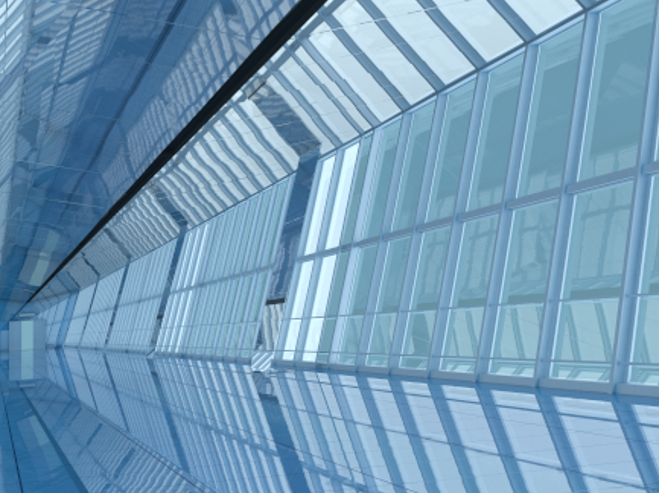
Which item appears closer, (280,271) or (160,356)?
(280,271)

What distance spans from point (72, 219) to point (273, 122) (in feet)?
48.2

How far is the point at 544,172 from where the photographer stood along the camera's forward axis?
1460 inches

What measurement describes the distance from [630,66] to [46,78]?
2698 centimetres

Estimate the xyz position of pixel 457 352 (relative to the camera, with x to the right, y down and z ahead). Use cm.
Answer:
(335, 260, 3594)

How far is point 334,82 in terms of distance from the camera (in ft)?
56.3

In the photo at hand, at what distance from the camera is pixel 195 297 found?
45.2 metres

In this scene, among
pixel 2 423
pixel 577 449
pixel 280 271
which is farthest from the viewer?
pixel 280 271

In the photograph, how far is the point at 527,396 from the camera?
14458 mm

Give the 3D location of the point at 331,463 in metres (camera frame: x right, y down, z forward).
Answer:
(0.00, 1.36, 9.20)

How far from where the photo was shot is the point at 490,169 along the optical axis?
3765cm

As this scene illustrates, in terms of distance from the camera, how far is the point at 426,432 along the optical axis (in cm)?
1098

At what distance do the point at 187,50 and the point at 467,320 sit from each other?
23.3 meters

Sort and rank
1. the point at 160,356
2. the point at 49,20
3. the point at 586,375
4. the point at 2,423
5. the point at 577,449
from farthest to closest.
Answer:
the point at 160,356, the point at 586,375, the point at 2,423, the point at 49,20, the point at 577,449

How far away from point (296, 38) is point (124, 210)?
18.8 meters

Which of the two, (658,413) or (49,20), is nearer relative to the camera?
(658,413)

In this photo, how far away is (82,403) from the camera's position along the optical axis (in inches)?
743

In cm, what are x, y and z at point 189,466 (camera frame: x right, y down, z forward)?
(-97, 145, 961)

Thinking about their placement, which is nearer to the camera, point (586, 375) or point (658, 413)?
point (658, 413)

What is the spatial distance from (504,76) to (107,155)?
20.3 m

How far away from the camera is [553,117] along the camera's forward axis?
38.2 m

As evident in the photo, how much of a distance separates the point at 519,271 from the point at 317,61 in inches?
858

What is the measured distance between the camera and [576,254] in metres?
36.1
